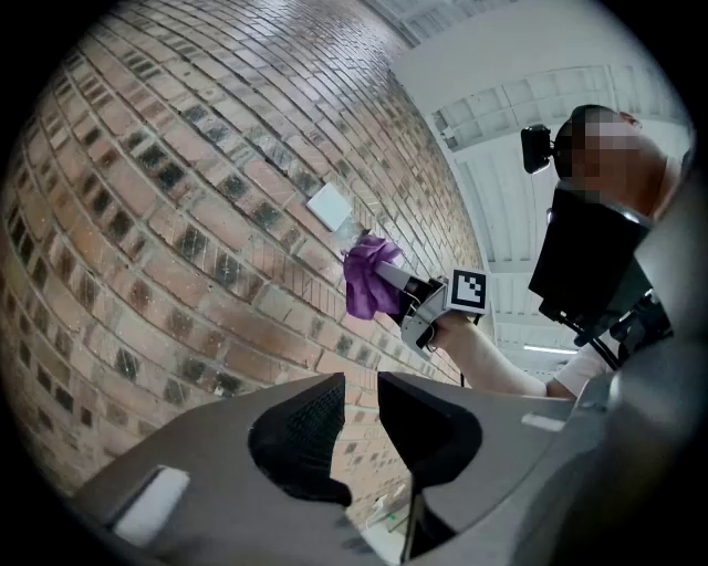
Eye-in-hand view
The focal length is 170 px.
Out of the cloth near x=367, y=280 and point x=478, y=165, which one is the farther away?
point x=478, y=165
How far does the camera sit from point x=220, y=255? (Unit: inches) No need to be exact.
about 9 in
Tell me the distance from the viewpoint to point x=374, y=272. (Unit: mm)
about 296 mm
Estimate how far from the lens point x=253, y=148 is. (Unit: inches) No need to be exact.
about 10 in
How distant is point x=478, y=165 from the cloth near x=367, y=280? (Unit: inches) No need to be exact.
about 65 in
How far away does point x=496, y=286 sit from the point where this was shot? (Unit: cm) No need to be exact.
about 200 cm
